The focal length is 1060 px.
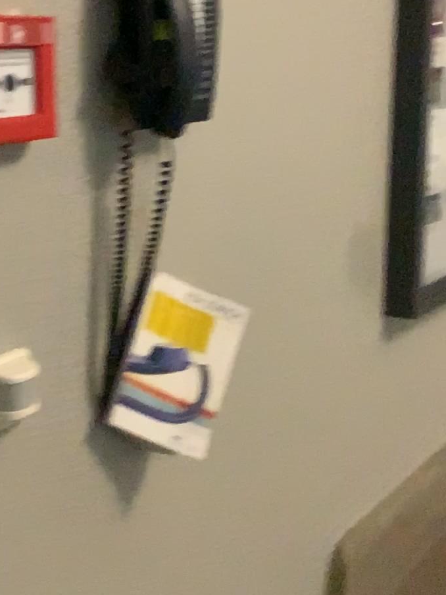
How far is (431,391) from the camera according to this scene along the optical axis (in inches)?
91.7

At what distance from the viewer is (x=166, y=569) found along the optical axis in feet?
4.94

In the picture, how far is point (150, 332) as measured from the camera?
1.35 meters

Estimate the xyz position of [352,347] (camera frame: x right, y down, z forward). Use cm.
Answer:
(23, 9, 195)

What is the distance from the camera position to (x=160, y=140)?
1.31 m

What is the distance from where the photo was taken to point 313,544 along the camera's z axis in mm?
1923

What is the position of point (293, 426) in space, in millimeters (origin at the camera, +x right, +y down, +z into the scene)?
(116, 212, 1787)

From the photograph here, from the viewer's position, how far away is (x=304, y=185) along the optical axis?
1702 mm

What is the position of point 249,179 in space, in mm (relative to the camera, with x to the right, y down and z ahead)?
(39, -174, 1556)

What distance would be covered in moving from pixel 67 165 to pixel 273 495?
2.53 feet

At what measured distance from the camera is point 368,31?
6.01ft

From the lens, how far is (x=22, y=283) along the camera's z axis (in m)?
1.17

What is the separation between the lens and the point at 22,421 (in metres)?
1.19
